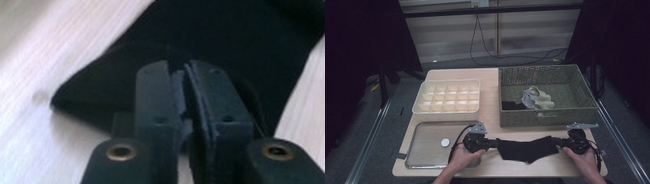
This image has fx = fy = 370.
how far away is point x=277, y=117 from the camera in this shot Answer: ~17.2 centimeters
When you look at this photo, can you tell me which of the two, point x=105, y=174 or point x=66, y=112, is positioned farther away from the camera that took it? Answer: point x=66, y=112
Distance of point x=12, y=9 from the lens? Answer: ~16.0 centimeters
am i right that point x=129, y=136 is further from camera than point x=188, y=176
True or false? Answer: false
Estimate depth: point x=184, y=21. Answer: ~18.3 centimeters
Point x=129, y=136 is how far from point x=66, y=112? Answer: ~6.9 centimeters
